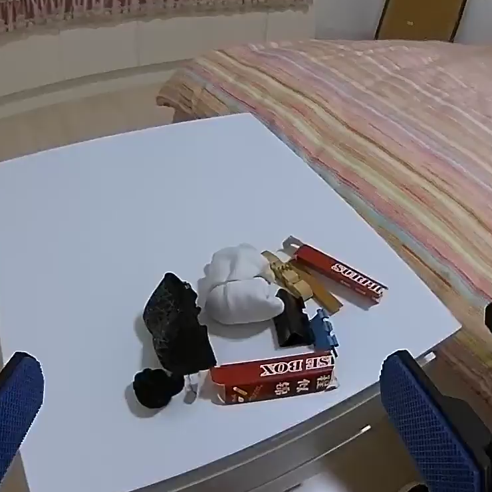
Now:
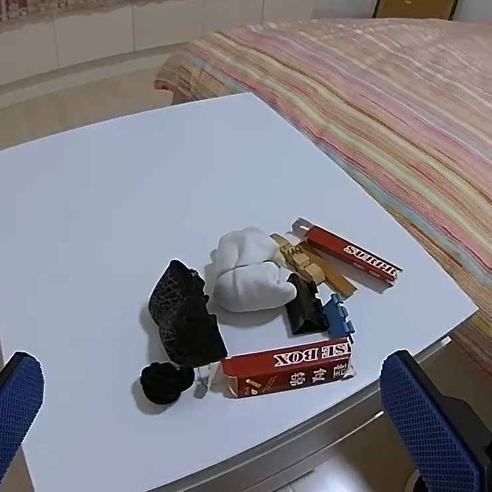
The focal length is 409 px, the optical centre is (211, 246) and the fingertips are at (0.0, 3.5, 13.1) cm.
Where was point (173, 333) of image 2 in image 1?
[165, 341]
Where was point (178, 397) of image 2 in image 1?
[168, 402]
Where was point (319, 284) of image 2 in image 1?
[306, 299]
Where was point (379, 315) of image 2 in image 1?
[363, 330]
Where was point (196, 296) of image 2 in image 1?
[188, 307]
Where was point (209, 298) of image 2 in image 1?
[200, 310]
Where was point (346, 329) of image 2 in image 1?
[330, 343]
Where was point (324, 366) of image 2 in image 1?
[308, 376]
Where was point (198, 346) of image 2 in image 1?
[189, 355]
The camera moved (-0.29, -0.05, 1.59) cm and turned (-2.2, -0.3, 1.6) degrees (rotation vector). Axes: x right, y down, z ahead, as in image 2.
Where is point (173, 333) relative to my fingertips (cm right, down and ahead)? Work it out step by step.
In image 1: (165, 341)
Lens distortion: small
With the camera's turn undone = (165, 341) rotated by (2.2, 0.3, -1.6) degrees = (170, 326)
Parallax in y = 326 - 333 = -7 px, too small to triangulate
Depth by eye ≈ 23.3 cm
Right of the camera = (x - centre x) · depth / focal length = (173 - 211) · 23.3 / 409 = -2.2 cm
Down from the camera = (y - centre y) · depth / focal length = (333 - 246) · 23.3 / 409 = 5.0 cm
Offset = (right, down, depth) - fingertips = (-2.2, 5.0, 23.3) - (0.0, 3.5, 13.1) = (-2.2, 1.5, 10.2) cm
Would the fingertips close on that exact spot? no
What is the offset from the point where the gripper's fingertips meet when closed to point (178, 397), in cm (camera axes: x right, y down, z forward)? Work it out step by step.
In image 1: (168, 402)
Lens distortion: too large to triangulate
Depth by eye ≈ 23.4 cm
Right of the camera ≈ -2.0 cm
Down from the camera ≈ 9.1 cm
Offset = (right, down, depth) - fingertips = (-2.0, 9.1, 23.4) - (0.0, 3.5, 13.1) = (-2.0, 5.6, 10.3) cm
Would the fingertips close on that exact spot? no
